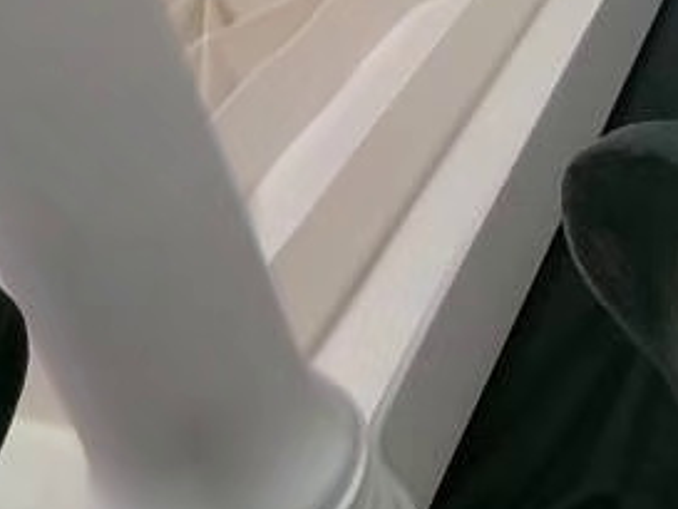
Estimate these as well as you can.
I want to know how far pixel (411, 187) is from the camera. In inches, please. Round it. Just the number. 11
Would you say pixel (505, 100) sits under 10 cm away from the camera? no
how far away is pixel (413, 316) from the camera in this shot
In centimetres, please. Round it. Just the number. 23
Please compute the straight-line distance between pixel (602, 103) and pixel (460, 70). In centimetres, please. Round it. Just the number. 4
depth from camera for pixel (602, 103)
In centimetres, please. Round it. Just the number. 32
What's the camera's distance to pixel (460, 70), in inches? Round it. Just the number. 13
